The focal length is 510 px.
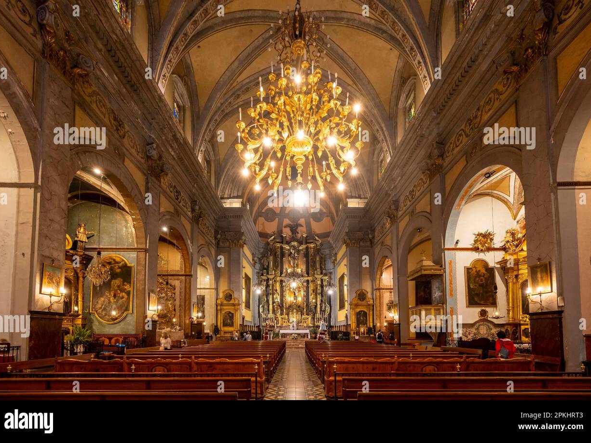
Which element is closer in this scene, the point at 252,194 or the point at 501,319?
the point at 501,319

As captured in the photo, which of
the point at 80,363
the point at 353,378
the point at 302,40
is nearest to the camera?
the point at 353,378

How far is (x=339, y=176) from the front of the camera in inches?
399

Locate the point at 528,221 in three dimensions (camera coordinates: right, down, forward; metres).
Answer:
(4.00, 0.00, 8.86)

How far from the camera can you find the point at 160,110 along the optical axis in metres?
13.8

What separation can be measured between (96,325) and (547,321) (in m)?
11.0

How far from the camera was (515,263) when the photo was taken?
1529cm

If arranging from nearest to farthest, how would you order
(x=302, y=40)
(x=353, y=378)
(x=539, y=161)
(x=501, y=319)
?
1. (x=353, y=378)
2. (x=539, y=161)
3. (x=302, y=40)
4. (x=501, y=319)

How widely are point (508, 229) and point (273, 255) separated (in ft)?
70.7

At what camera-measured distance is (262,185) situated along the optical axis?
30.8m

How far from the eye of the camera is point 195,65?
18.0 meters

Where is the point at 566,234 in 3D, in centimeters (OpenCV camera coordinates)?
(404, 20, 767)

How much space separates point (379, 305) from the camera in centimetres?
2361

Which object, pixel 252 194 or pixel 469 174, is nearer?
pixel 469 174

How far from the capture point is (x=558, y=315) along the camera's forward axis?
24.9ft

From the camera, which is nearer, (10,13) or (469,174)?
(10,13)

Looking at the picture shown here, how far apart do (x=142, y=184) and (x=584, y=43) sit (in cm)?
1028

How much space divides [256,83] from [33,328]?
14609 mm

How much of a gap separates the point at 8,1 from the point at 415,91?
12173 millimetres

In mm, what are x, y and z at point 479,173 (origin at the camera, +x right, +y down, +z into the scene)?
(3915, -1028, 10951)

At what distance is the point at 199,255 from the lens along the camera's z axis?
69.7 ft

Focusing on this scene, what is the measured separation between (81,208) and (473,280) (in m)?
12.5
